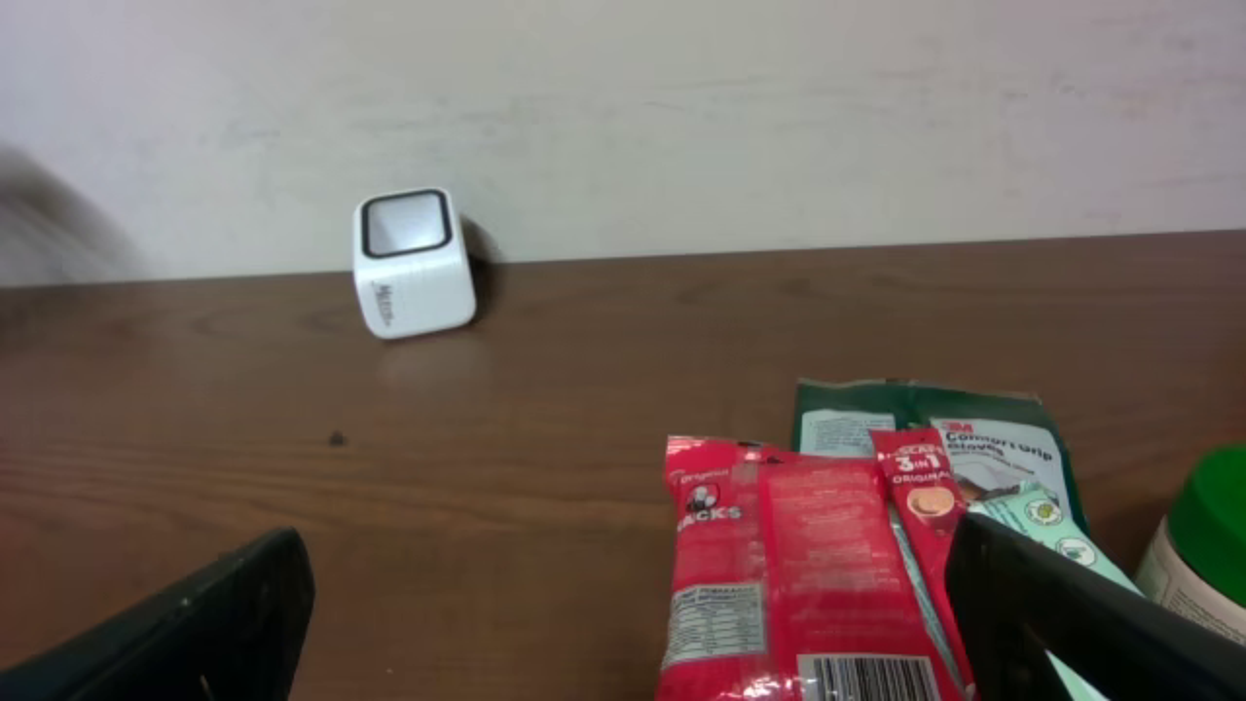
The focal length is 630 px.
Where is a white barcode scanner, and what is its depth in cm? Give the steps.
Position in the image: (413, 271)
Edge pixels: (355, 273), (466, 253)
Size in pixels = √((466 − 355)² + (273 − 253)²) = 113 px
True size ≈ 8.5 cm
Distance = focal length × true size ÷ size in pixels = 630 × 8.5 ÷ 113 = 47.4 cm
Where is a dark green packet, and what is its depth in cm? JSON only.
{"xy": [1001, 437], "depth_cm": 33.3}
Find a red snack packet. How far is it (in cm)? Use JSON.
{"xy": [916, 464], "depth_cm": 27.9}
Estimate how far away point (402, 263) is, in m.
0.481
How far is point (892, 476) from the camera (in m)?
0.276
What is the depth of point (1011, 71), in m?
0.499
